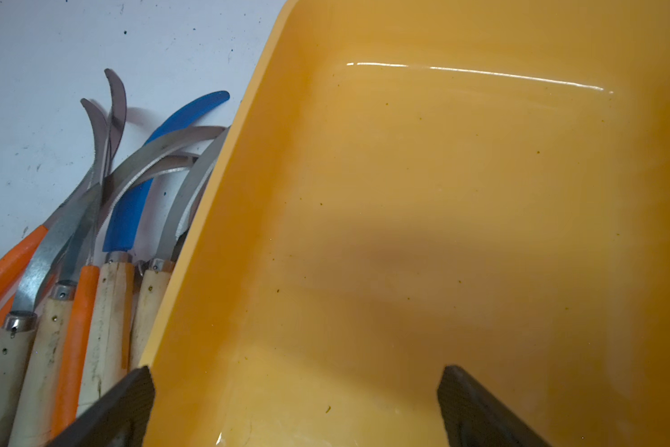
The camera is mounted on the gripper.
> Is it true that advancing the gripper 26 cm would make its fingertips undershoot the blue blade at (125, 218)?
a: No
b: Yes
a
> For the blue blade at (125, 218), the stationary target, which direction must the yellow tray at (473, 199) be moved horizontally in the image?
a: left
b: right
a
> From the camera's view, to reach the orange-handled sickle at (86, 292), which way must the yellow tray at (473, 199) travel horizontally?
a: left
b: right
a
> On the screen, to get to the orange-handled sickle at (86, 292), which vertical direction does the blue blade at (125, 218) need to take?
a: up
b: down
b
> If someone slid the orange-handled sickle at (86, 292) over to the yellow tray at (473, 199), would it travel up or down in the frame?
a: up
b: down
a
